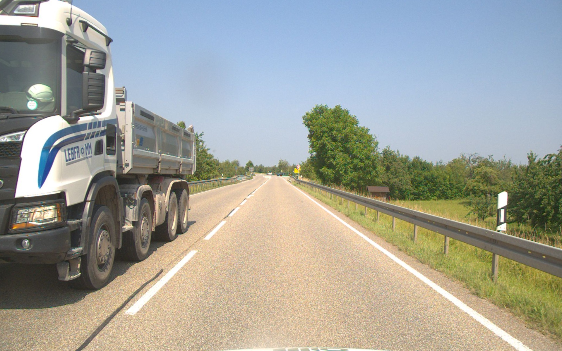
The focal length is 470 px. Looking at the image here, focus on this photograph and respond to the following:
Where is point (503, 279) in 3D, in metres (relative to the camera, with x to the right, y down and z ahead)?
(3.20, 1.51, 6.95)

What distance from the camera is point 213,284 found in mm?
6477

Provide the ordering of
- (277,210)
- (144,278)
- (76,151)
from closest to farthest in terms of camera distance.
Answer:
1. (76,151)
2. (144,278)
3. (277,210)

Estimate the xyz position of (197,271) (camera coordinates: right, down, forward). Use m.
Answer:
(-1.34, 1.44, 7.22)

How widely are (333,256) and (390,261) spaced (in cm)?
104

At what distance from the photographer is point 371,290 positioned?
6.27 meters

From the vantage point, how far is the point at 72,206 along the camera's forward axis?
235 inches

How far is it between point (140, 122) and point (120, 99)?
81.8 inches

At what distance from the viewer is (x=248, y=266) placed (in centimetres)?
775

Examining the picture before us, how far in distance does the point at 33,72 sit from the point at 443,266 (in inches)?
288

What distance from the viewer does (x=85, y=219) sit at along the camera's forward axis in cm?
594

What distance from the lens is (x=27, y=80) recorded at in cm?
752

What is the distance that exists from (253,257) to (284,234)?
339 centimetres

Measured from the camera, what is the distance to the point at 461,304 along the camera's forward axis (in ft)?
18.3

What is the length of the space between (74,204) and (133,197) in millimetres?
1690

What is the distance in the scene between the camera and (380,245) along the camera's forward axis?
33.3 ft

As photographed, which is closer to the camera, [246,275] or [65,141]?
[65,141]

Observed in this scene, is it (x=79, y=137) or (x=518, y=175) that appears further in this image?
(x=518, y=175)

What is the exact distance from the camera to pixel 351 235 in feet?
38.9

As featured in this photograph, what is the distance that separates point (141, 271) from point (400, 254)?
4.88 meters

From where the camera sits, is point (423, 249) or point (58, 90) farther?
point (423, 249)

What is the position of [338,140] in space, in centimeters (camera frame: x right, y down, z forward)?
(608, -351, 5477)

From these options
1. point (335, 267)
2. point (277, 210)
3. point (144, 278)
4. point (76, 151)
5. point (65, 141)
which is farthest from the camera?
point (277, 210)
